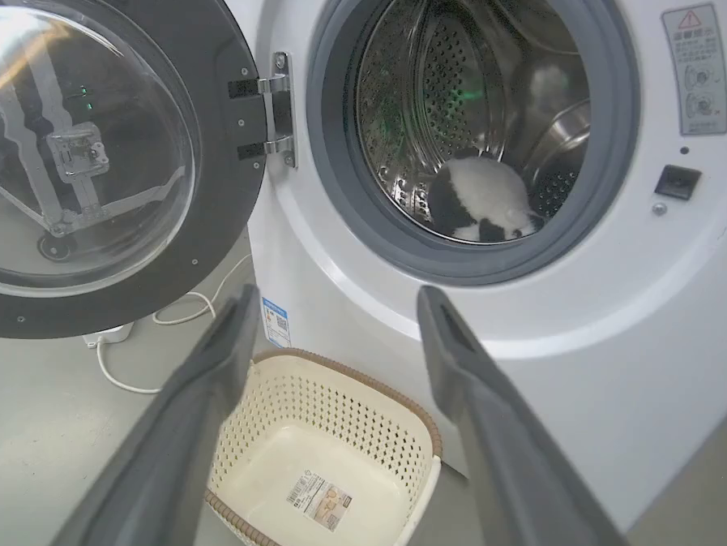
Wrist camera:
Q1. Of the two, the spot at (293, 408) and the spot at (87, 376), which one is farther back? Answer in a sentence.
A1. Given the spot at (293, 408) and the spot at (87, 376), the farther one from the lens is the spot at (87, 376).

Q2. How far does the spot at (429, 101) sit from the spot at (485, 122)? Answer in a sentence.
A2. The spot at (485, 122) and the spot at (429, 101) are 10.8 cm apart.

Q3. Please compute the straight-line distance between the spot at (666, 311) and the spot at (87, 376). Answer in a sentence.
A3. distance from the spot at (666, 311) to the spot at (87, 376) is roughly 91.9 cm

Q4. i need the depth for the spot at (485, 122)
Answer in a sentence.
A4. The distance between the lens and the spot at (485, 122) is 73.3 cm.

Q5. Work out how far the spot at (503, 277) is from the camera's viewpoint. Answer in a sentence.
A5. From the lens, the spot at (503, 277) is about 42.0 cm away.

